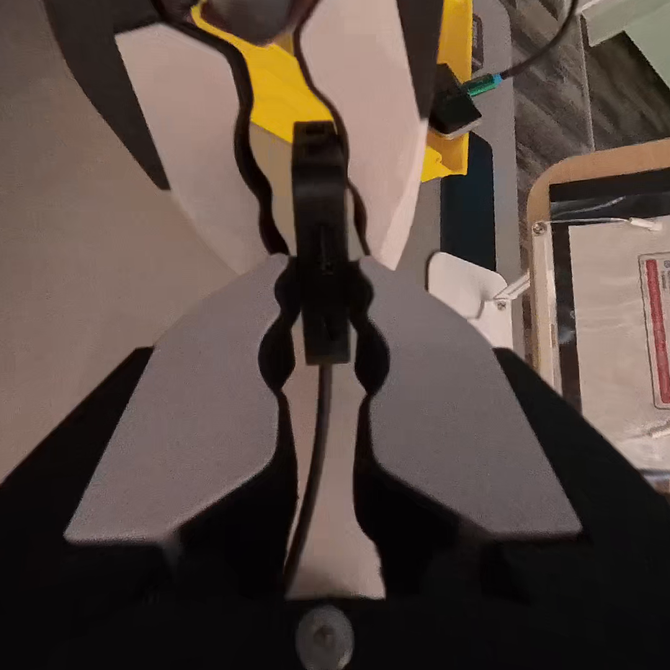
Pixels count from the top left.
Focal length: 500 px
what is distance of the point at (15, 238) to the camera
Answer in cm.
29.8 cm

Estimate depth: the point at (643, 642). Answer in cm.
5.7 cm

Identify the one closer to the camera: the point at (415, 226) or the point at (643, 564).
the point at (643, 564)

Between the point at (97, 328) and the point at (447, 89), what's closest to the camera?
the point at (97, 328)

